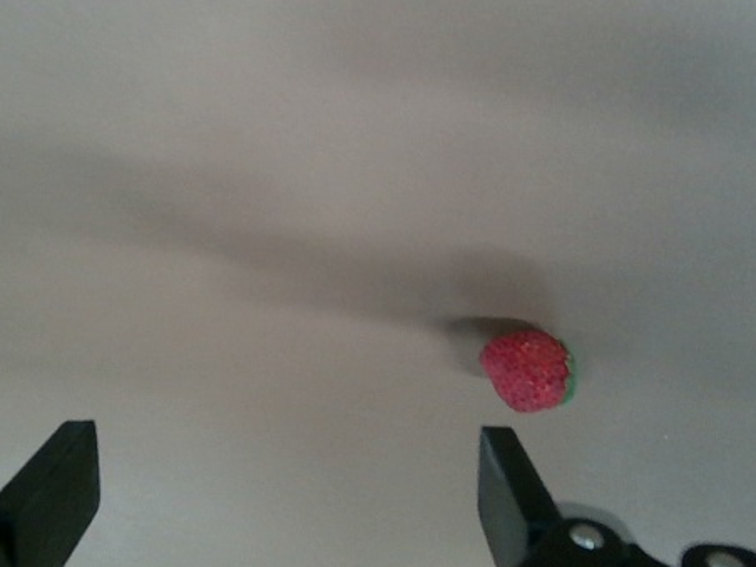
(1) Distance from the jaw tips to the red strawberry along the approach axis? Tell me briefly.
Solution: Around 7.8 centimeters forward.
(2) Does the red strawberry lie on the left-hand or right-hand side of the gripper? Tell me briefly.
Solution: Right.
